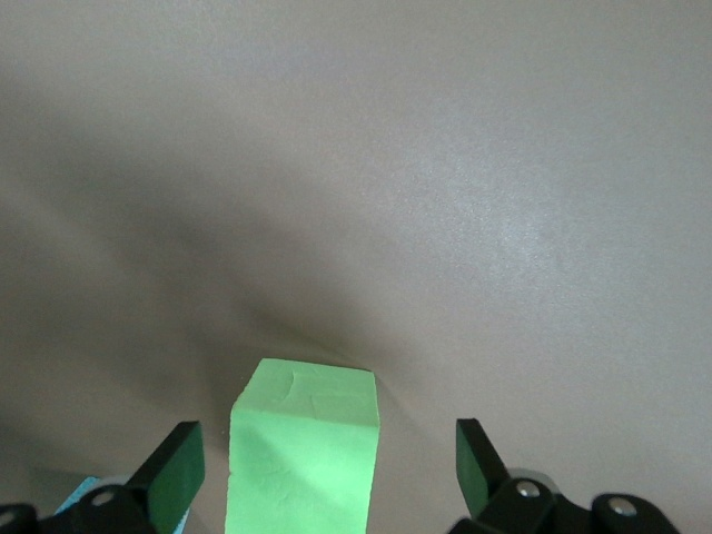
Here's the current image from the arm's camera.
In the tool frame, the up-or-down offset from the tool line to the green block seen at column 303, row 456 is sixteen millimetres down.
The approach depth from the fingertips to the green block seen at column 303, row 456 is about six millimetres.
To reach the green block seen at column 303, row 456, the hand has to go left.
